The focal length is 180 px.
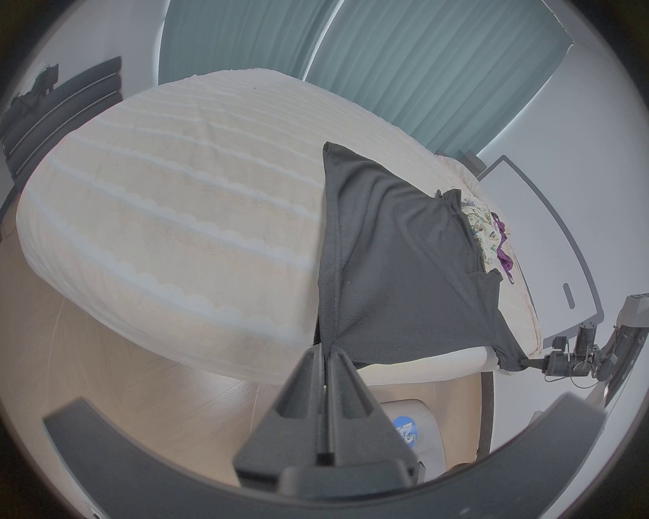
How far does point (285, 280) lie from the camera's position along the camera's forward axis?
6.92 inches

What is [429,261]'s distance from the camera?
290 millimetres

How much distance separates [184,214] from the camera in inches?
6.36

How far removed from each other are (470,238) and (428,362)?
444 millimetres

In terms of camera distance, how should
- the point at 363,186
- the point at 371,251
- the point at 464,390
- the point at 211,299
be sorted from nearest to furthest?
the point at 211,299 < the point at 371,251 < the point at 363,186 < the point at 464,390

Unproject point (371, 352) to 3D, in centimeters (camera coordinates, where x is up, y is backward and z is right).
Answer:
(-10.0, -17.3, 5.1)

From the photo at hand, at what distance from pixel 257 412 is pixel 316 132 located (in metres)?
0.796

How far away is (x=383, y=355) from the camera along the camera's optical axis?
177 millimetres

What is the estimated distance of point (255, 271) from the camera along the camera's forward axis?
0.551 feet

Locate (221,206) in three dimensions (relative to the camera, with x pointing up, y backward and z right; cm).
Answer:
(6.3, -18.6, -12.1)

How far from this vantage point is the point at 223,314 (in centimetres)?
13.9

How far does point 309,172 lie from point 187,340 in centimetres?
29.2

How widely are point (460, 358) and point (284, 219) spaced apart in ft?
1.219

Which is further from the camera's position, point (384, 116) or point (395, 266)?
point (384, 116)

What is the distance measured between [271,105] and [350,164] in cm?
34.4

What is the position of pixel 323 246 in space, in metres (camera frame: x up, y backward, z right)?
(0.015, -0.209, 0.000)

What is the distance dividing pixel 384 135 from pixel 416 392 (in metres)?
1.190

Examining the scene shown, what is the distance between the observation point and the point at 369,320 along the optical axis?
0.630 feet

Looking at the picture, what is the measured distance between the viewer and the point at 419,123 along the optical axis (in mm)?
1216

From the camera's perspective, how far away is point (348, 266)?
21.5cm

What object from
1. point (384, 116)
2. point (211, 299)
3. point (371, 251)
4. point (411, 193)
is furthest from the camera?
point (384, 116)

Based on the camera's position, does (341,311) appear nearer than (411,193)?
Yes

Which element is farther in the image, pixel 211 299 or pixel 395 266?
pixel 395 266
